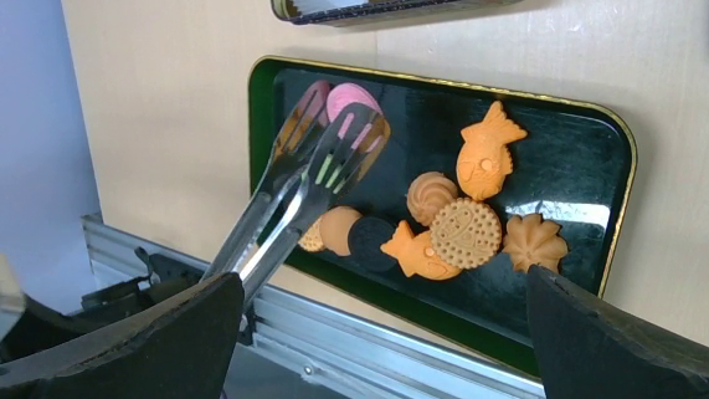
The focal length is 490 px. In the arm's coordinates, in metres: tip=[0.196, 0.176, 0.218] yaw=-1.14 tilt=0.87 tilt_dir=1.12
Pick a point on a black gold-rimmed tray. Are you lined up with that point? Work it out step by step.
Black gold-rimmed tray: pixel (575, 163)
Where the gripper would land if lowered vertically: (582, 186)
Error right in the image ≈ -0.004 m
Error up in the image ≈ 0.014 m
Image right, in the arm's axes = (cos(yaw), sin(yaw)) = (cos(-1.14), sin(-1.14)) = (0.418, -0.909)
Image up, in the arm's axes = (-sin(yaw), cos(yaw)) = (0.909, 0.418)
Move = error right * image right + error up * image up = -0.004 * (0.418, -0.909) + 0.014 * (0.909, 0.418) = (0.011, 0.009) m
Target = tip + move = (0.196, 0.176) + (0.011, 0.009) = (0.207, 0.185) m
Length of the move = sqrt(0.011^2 + 0.009^2) = 0.014 m
Lined up (within 0.02 m)? 0.014 < 0.02, so yes
